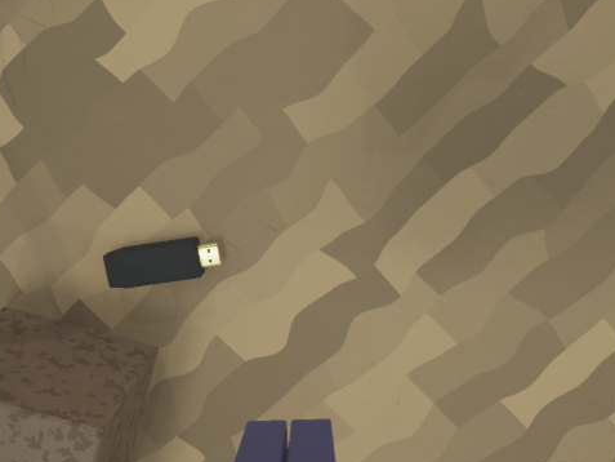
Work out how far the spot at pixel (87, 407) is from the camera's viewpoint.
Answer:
19.6 cm
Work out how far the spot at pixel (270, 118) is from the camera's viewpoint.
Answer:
22.7 cm
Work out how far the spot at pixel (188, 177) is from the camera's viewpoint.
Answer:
23.3 cm
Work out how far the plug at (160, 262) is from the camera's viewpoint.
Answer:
23.1 cm
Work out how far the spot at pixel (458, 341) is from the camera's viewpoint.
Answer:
24.2 cm
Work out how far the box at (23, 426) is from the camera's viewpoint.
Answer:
18.7 cm
